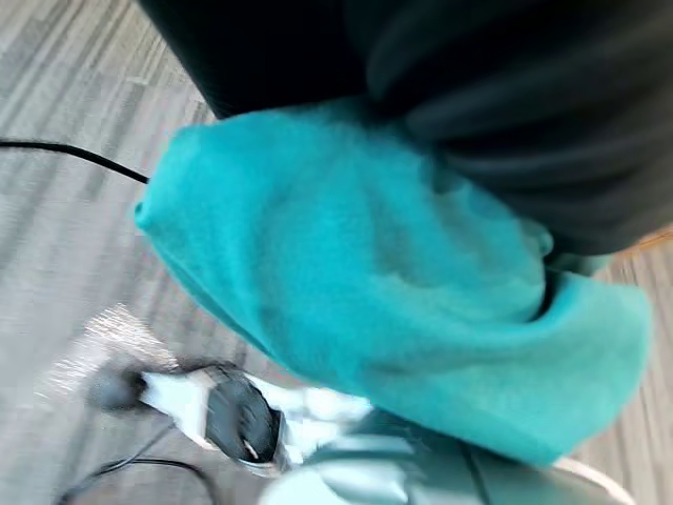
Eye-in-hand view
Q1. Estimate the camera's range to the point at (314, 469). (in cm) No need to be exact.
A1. ~12 centimeters

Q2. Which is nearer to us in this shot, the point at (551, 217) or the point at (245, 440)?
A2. The point at (551, 217)

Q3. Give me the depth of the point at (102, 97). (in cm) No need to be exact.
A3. ~82 centimeters

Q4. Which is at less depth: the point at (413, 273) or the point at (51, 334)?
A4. The point at (413, 273)

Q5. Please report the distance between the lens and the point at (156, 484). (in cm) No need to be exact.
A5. ~58 centimeters

